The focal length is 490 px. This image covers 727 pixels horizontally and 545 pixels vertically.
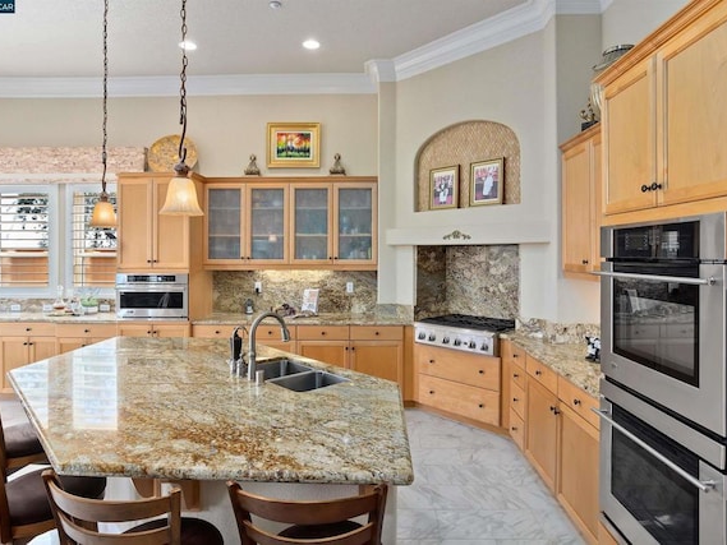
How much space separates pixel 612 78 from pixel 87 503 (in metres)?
2.62

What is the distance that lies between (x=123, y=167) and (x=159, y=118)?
693 mm

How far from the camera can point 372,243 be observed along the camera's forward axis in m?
5.26

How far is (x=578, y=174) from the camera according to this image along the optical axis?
11.1ft

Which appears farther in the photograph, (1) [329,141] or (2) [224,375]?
(1) [329,141]

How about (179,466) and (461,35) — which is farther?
(461,35)

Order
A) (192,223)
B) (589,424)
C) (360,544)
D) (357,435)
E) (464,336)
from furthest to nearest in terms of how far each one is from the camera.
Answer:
1. (192,223)
2. (464,336)
3. (589,424)
4. (357,435)
5. (360,544)

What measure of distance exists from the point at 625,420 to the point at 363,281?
3.67 m

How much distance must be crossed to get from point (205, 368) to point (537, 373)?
2.11 m

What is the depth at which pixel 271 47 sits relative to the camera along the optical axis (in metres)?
4.69

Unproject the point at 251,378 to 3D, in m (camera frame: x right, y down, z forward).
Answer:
(-0.58, 0.55, 2.58)

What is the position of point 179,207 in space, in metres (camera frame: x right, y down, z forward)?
(-1.03, -0.37, 2.79)

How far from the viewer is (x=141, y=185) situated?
509 centimetres

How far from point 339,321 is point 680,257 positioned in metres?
3.56

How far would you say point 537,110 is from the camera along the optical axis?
13.2 ft

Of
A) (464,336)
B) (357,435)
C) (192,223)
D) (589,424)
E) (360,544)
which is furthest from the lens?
(192,223)

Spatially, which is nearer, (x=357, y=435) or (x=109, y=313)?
(x=357, y=435)

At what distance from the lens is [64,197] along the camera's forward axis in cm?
556

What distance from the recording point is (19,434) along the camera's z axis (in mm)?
2423

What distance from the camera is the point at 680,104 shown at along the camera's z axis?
1.76 metres

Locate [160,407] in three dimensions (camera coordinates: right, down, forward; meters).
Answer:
(-0.87, 0.58, 2.13)

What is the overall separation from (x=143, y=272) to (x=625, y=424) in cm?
454

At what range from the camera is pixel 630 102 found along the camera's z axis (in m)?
2.10
